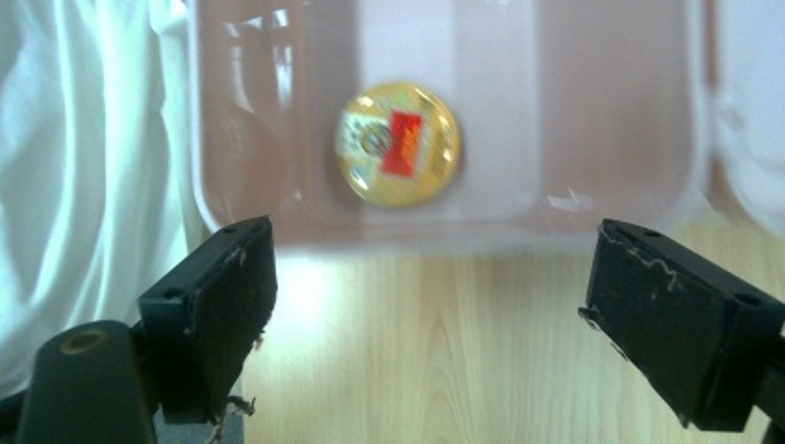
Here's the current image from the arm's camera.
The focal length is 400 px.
Operator: Estimate the round gold tin's real width, not how big it looks in the image. Use cm. Answer in a sentence.
Robot: My estimate is 7.2 centimetres.
